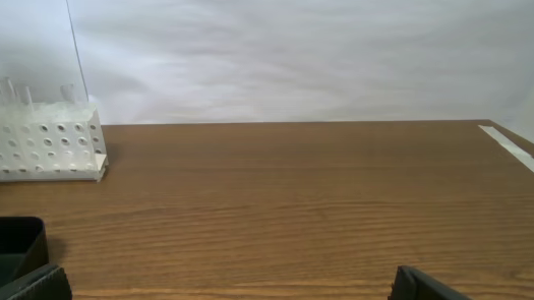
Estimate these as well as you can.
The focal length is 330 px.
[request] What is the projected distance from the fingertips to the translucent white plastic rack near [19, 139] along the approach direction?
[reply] 29.4cm
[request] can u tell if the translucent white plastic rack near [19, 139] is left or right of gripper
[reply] Left
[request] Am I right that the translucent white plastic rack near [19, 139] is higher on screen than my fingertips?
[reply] Yes
